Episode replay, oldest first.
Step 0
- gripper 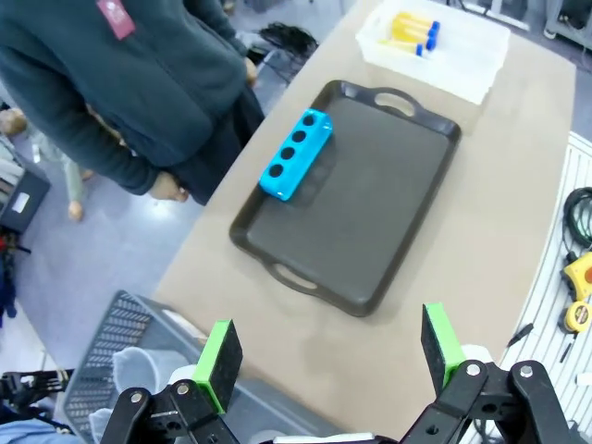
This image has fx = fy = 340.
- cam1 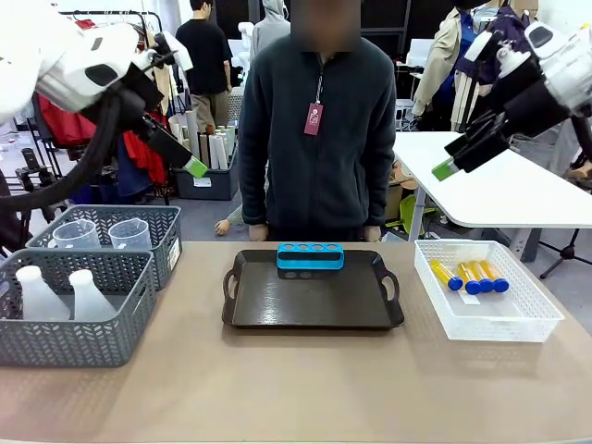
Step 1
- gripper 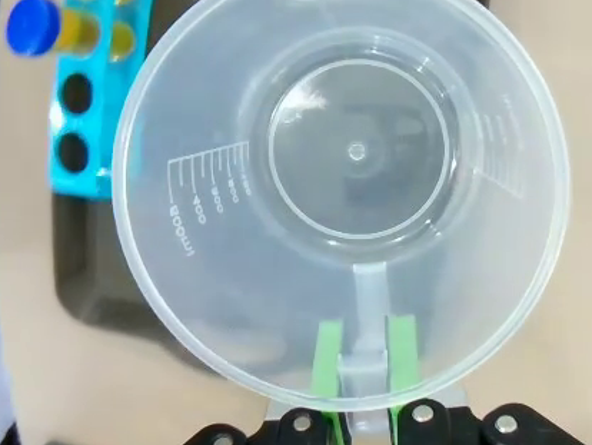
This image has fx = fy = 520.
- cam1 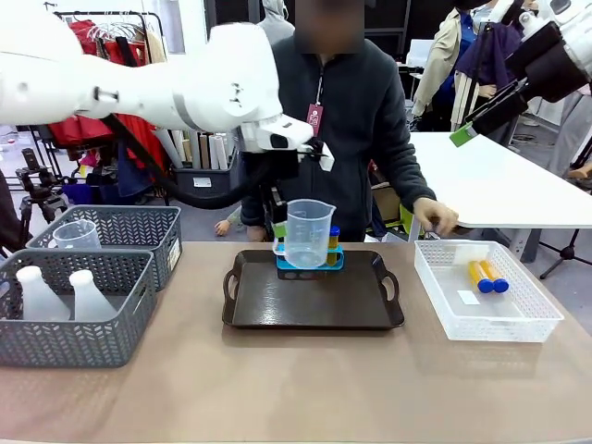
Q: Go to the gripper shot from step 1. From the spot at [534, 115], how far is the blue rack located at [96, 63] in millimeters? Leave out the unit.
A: 280
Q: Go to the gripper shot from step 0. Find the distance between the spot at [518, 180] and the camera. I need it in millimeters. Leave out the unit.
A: 519
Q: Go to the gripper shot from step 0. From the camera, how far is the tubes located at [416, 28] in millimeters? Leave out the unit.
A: 641
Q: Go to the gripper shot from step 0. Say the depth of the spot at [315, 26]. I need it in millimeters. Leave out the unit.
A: 2014
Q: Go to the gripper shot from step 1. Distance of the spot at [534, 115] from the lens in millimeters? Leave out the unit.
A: 96
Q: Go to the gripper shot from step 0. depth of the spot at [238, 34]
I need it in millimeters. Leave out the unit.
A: 1886
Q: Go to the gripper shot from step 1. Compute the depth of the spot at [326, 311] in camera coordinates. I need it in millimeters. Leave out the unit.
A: 150
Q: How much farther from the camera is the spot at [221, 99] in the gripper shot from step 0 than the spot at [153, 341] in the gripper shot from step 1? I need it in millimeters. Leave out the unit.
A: 301
